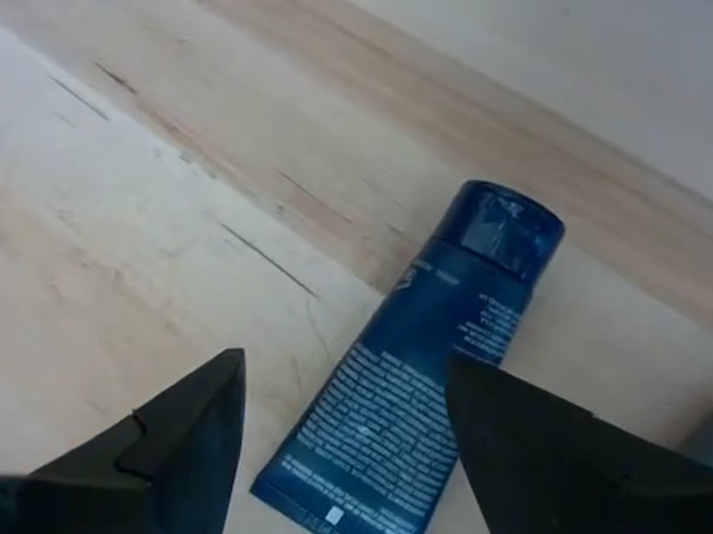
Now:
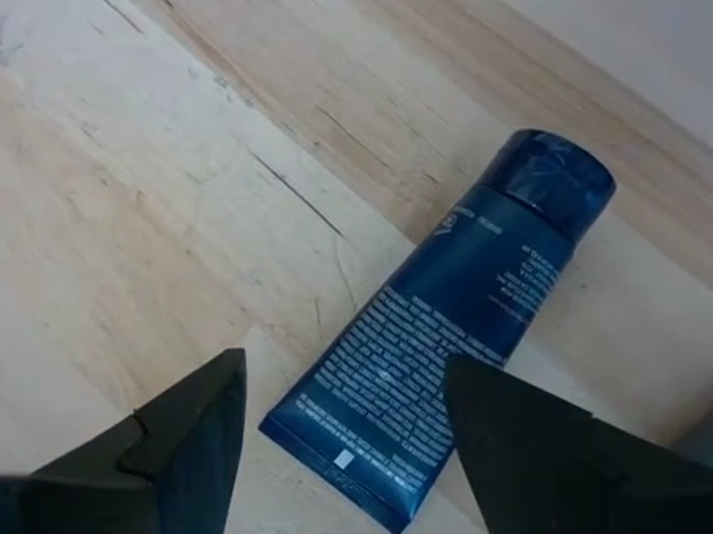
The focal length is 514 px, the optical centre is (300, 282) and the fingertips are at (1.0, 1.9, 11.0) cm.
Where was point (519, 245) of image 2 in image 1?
[477, 294]
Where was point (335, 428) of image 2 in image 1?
[323, 486]
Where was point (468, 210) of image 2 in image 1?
[426, 264]
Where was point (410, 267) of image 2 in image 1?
[377, 323]
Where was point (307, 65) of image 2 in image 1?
[266, 133]
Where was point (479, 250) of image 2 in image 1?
[439, 302]
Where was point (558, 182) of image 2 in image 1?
[507, 231]
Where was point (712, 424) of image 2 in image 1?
[694, 445]
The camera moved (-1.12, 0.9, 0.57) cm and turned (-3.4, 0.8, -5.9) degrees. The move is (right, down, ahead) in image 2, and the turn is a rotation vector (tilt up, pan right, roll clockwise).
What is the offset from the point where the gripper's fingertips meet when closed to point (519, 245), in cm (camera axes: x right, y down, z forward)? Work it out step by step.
Match in image 1: (477, 294)
Lens distortion: small
Corrected for the turn = (477, 294) rotated by (3.4, -0.8, 5.9) degrees = (468, 281)
Shift in x = 468 - 519 = -51 px
Pixels from centre = 468 - 300 = 168 px
Depth = (focal length * move right - pixels from centre * move ahead) / shift = (514 * (-1.12) - 168 * 0.57) / (-51) = (-575.68 - 95.76) / (-51) = -671.44 / (-51) = 13.2 cm
Right of the camera = (x - centre x) * depth / focal length = (519 - 300) * 13.2 / 514 = 5.6 cm
Down from the camera = (y - centre y) * depth / focal length = (245 - 282) * 13.2 / 514 = -1.0 cm
Offset = (right, down, depth) - fingertips = (5.6, -1.0, 13.2) - (1.0, 1.9, 11.0) = (4.6, -2.9, 2.2) cm
Is that point where the fingertips would close? no
